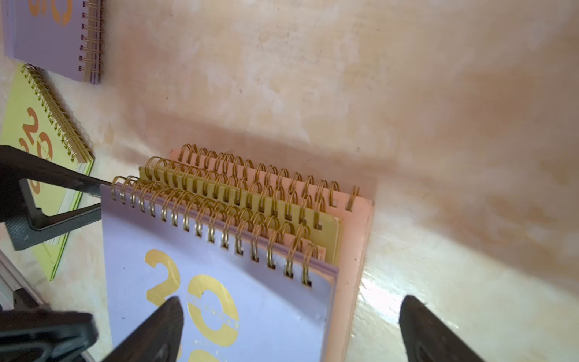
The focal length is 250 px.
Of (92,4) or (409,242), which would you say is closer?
(409,242)

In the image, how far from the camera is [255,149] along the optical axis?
165 mm

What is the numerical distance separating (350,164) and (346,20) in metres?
0.072

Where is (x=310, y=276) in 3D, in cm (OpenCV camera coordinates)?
(0.9, 3.6, 10.1)

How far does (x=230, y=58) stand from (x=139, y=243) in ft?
0.410

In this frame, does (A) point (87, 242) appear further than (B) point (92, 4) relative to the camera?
Yes

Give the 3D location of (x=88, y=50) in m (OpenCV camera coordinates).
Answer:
(-0.179, -0.108, 0.214)

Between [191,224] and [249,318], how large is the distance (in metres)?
0.053

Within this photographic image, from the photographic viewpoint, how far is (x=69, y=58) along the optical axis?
0.742 feet

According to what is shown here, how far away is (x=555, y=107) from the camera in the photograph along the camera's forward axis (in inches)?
3.94

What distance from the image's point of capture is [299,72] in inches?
5.70

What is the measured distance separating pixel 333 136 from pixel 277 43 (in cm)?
6.4

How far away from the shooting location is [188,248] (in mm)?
133

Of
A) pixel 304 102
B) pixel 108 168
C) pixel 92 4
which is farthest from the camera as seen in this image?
pixel 108 168

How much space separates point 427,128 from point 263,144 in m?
0.095

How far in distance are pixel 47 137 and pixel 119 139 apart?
10.9 centimetres

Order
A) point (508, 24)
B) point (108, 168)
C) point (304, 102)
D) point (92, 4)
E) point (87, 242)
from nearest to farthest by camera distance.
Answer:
1. point (508, 24)
2. point (304, 102)
3. point (92, 4)
4. point (108, 168)
5. point (87, 242)

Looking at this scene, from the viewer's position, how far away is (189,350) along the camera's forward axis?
0.495 ft

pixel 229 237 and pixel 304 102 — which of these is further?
pixel 304 102

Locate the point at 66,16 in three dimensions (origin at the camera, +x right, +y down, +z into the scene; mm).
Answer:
(-205, -141, 220)

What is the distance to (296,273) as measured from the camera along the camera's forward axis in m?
0.105

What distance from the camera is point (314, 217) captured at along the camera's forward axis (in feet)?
0.409

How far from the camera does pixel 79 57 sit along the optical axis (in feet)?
0.718
